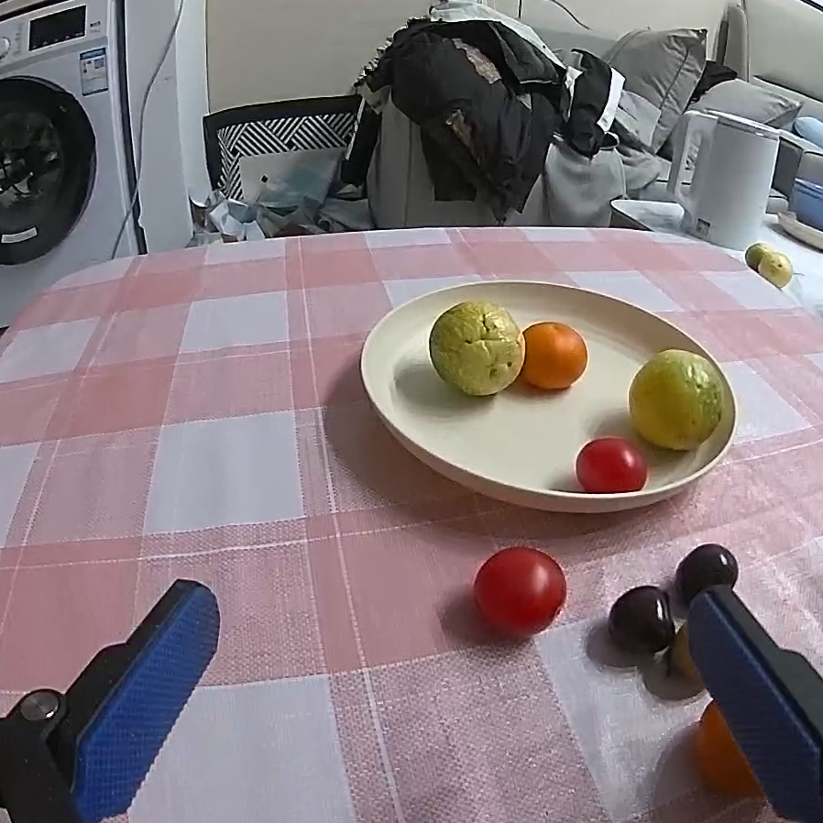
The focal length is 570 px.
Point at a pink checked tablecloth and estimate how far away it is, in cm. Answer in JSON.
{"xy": [246, 433], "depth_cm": 26.1}
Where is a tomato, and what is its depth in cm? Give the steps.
Position in the image: (611, 464)
Endpoints: (611, 436), (611, 493)
Size in the image = 493 − 436 = 57 px
Actual size ≈ 2.4 cm
Distance from the camera = focal length × actual size ÷ size in the image = 570 × 2.4 ÷ 57 = 24.0 cm
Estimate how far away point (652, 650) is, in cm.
17.4
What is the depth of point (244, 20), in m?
1.168
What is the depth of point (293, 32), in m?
1.237
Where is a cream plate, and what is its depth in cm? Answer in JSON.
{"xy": [404, 397], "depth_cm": 28.3}
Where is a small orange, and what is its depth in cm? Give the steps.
Position in the image: (553, 356)
Endpoints: (551, 392), (557, 321)
Size in the image = √((557 − 551)² + (392 − 321)²) = 71 px
Actual size ≈ 3.7 cm
Distance from the camera = focal length × actual size ÷ size in the image = 570 × 3.7 ÷ 71 = 29.7 cm
